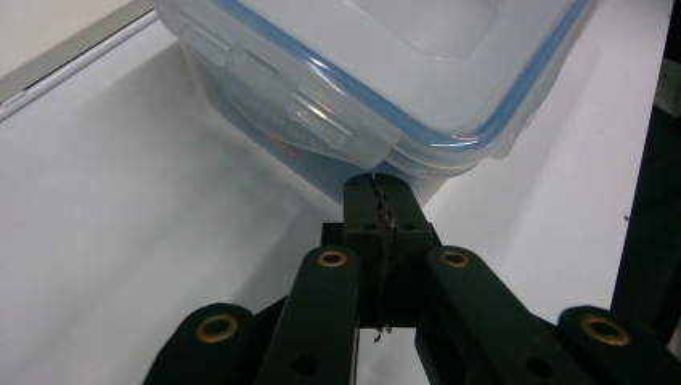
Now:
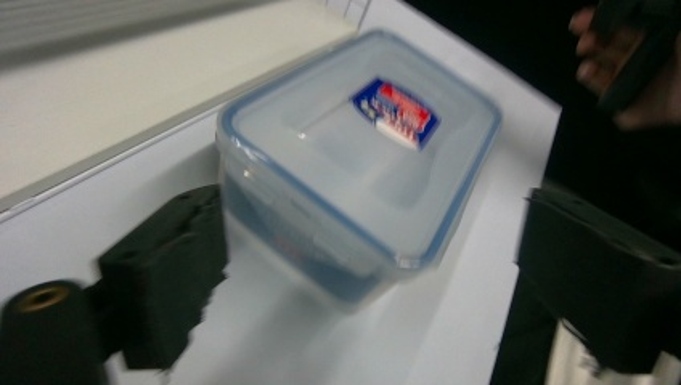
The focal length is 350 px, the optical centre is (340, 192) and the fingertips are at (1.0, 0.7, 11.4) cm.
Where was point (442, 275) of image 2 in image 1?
[530, 162]
